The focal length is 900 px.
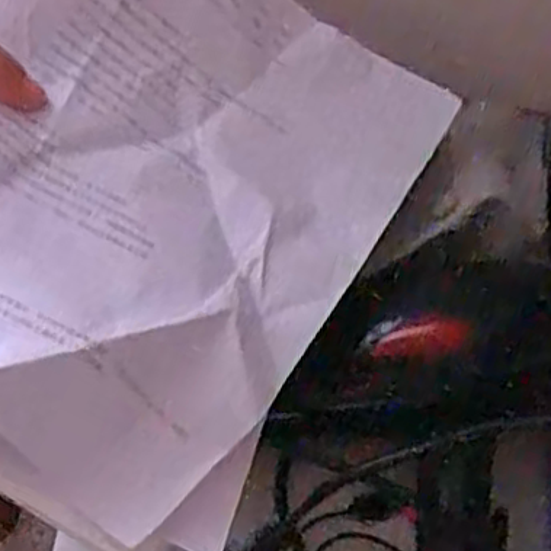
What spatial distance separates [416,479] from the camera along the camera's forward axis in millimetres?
469

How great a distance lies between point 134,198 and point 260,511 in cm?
17.7

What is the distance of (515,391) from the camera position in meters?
0.45

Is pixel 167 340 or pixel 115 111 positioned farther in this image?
pixel 115 111

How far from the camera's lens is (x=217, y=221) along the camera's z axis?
44.6cm

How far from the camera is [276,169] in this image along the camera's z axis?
46.8 centimetres

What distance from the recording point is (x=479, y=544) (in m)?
0.46

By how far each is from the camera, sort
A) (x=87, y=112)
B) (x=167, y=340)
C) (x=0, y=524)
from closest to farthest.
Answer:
(x=167, y=340) < (x=87, y=112) < (x=0, y=524)

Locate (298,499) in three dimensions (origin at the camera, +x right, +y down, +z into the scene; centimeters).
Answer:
(1.3, 12.1, 48.0)

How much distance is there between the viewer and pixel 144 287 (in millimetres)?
408

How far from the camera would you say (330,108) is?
489 mm

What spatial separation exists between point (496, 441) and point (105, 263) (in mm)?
213

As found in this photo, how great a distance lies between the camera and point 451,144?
51.5cm

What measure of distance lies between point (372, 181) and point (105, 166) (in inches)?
5.41

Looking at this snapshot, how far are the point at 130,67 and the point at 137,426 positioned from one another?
18.3cm

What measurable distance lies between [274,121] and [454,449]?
0.19 metres

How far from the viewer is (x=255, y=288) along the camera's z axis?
0.44 m

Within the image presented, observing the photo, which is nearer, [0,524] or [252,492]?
[252,492]

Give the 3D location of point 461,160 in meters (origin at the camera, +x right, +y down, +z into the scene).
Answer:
(0.101, -0.062, 0.513)

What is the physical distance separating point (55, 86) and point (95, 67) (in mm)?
22

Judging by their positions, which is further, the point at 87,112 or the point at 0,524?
the point at 0,524

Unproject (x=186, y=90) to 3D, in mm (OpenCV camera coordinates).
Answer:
(-46, -94, 471)

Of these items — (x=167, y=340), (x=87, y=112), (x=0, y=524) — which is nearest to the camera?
(x=167, y=340)
